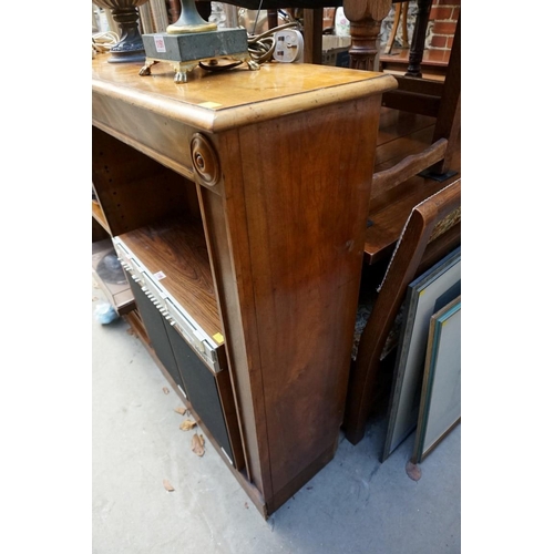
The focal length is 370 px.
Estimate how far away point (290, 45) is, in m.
0.748
